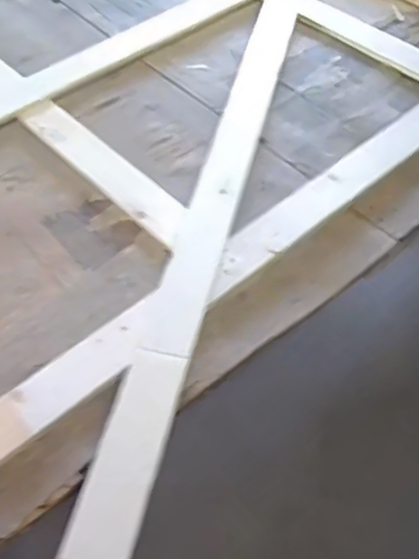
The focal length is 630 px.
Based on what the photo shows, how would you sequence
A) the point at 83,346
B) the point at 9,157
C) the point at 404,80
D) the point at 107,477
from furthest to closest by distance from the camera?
1. the point at 404,80
2. the point at 9,157
3. the point at 83,346
4. the point at 107,477

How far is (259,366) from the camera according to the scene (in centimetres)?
154.6

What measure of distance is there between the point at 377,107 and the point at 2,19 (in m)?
0.878

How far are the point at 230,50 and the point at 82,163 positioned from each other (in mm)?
438

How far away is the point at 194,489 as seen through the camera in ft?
4.844

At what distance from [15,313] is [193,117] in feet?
1.704

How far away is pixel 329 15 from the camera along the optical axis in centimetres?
134.9

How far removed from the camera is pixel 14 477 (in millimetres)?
753

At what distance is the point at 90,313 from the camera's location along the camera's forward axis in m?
0.912

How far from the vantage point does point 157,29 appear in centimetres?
131.5

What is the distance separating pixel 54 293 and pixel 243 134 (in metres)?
0.437

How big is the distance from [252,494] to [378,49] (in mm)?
1013

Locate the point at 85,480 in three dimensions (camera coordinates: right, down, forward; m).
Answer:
(-0.142, 0.230, 0.722)

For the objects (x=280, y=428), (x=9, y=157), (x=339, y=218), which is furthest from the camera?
(x=280, y=428)

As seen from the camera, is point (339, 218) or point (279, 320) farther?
point (339, 218)

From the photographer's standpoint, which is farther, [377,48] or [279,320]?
[377,48]

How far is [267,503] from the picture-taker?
56.72 inches

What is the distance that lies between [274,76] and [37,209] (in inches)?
20.89

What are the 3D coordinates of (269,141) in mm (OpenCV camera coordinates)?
(105, -242, 1125)

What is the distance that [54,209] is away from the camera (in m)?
1.040

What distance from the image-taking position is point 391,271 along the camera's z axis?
1.467 metres

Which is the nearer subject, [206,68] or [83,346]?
[83,346]

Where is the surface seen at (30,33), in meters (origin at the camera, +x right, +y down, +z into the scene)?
(-0.423, -0.580, 1.486)
